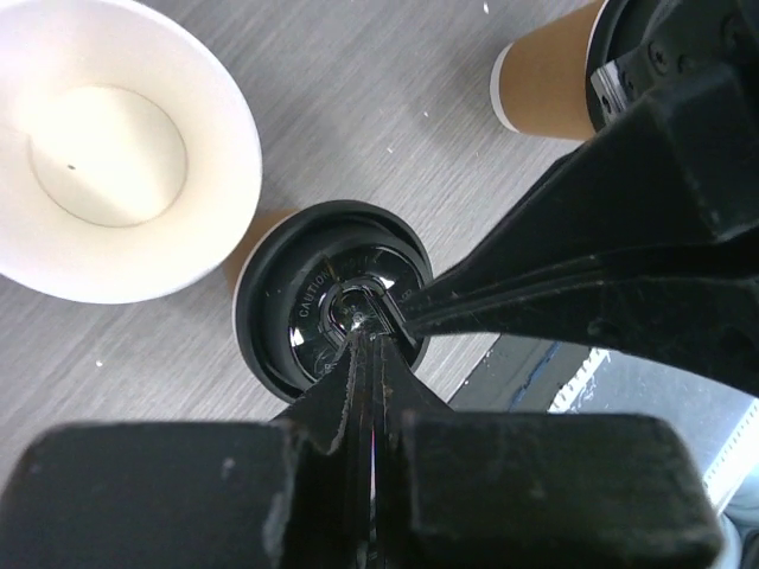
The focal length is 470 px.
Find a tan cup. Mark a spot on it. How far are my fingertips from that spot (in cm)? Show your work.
Where the fingertips would meet: at (370, 344), depth: about 14.9 cm
Tan cup: at (539, 71), depth: about 26.7 cm
Ahead = object depth - fingertip depth = 26.7 - 14.9 = 11.8 cm
Right of the fingertips: about 9.5 cm
Down from the fingertips: about -14.3 cm
Total distance = sqrt(ahead^2 + right^2 + down^2) = sqrt(11.8^2 + 9.5^2 + (-14.3)^2) = 20.8 cm
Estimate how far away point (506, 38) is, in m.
0.312
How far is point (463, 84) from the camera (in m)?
0.305
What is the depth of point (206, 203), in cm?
16.3
